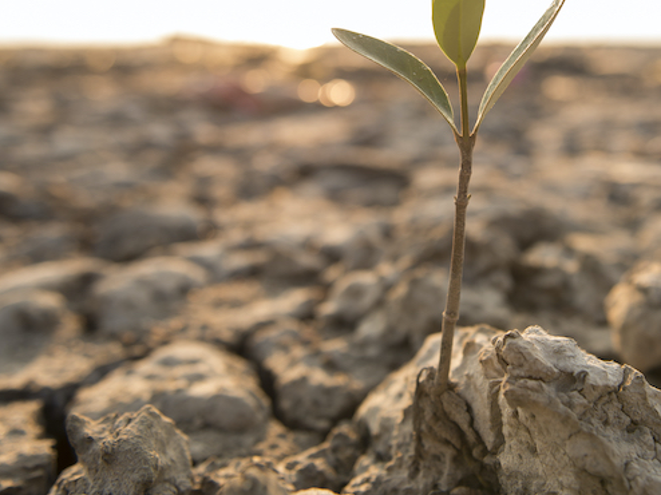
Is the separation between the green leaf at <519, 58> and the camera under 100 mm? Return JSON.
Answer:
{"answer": false}
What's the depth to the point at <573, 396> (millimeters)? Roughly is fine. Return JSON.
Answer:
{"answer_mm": 284}
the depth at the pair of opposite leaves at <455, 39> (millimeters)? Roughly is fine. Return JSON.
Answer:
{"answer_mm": 255}
